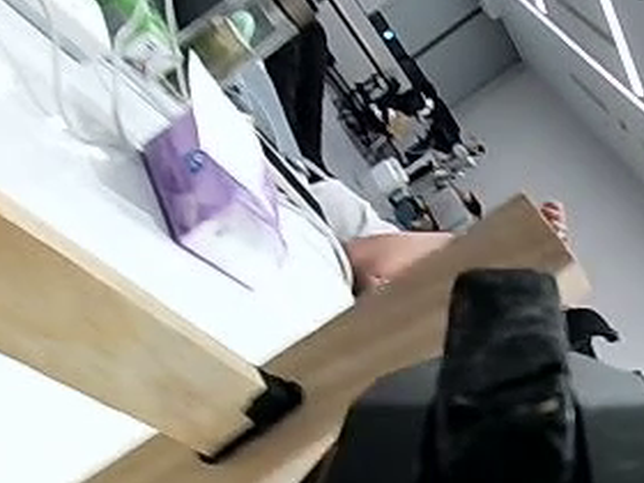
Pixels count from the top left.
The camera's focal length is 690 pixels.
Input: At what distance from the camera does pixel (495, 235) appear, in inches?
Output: 8.1 in or so.
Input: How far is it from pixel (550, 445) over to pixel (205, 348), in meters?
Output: Best guess: 0.124 m.
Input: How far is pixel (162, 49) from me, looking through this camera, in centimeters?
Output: The depth is 76.1 cm.
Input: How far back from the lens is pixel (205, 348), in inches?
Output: Somewhere near 6.9 in.
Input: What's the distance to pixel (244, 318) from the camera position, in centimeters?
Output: Estimated at 60.9 cm.
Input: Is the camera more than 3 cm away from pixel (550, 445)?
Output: yes
